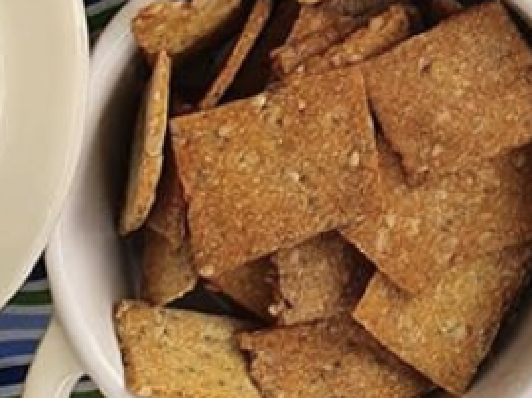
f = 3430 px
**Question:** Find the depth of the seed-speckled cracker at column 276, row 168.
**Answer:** Around 57.1 cm.

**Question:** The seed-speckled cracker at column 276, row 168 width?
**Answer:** Around 3.5 cm.

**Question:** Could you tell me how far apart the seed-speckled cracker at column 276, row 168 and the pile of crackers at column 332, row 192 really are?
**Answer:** Around 1.1 cm.

